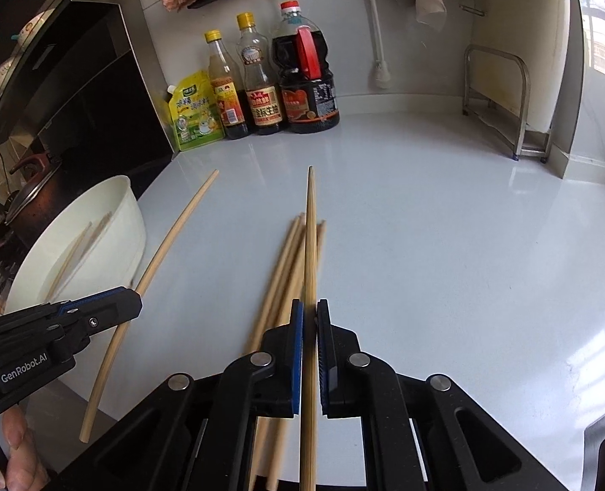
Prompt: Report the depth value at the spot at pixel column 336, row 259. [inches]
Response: Around 9.0 in.

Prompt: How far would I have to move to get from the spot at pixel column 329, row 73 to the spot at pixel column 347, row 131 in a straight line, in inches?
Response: roughly 4.6 in

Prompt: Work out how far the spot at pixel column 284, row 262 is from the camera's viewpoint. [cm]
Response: Roughly 23.1 cm.

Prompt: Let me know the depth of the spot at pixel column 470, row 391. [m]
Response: I'd say 0.125 m.

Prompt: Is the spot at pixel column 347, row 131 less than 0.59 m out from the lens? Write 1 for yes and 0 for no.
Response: 1

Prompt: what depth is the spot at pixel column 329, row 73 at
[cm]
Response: The camera is 38.6 cm from the spot at pixel column 329, row 73.

